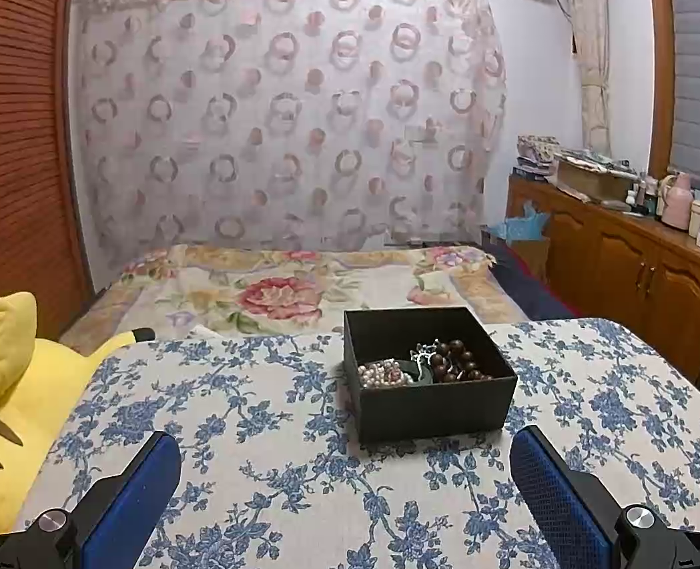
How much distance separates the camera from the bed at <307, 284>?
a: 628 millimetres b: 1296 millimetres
b

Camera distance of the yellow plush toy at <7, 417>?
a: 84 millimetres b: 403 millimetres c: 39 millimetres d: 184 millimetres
b

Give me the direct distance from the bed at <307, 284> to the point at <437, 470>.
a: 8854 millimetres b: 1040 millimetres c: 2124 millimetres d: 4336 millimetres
b

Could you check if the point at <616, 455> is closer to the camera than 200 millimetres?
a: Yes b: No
b

